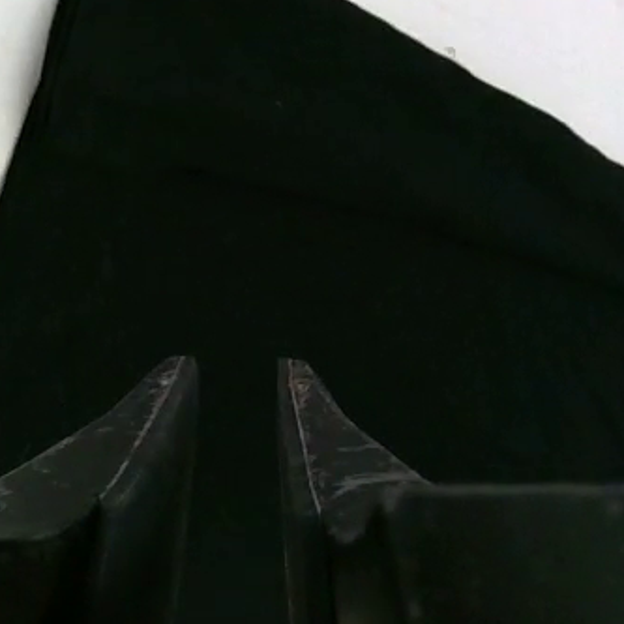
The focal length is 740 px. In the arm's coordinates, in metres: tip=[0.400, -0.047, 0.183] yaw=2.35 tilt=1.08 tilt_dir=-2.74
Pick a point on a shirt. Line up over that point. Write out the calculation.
Shirt: at (426, 248)
Where the gripper would land: (15, 364)
Gap right in the image ~ 0.211 m
Gap up in the image ~ 0.060 m
Image right, in the arm's axes = (cos(yaw), sin(yaw)) = (cos(2.35), sin(2.35)) = (-0.703, 0.711)
Image up, in the arm's axes = (-sin(yaw), cos(yaw)) = (-0.711, -0.703)
Move = gap right * image right + gap up * image up = 0.211 * (-0.703, 0.711) + 0.060 * (-0.711, -0.703) = (-0.191, 0.108) m
Target = tip + move = (0.400, -0.047) + (-0.191, 0.108) = (0.209, 0.061) m
Length of the move = sqrt((-0.191)**2 + 0.108**2) = 0.219 m
Lined up already (within 0.02 m)? 0.219 >= 0.02, so no
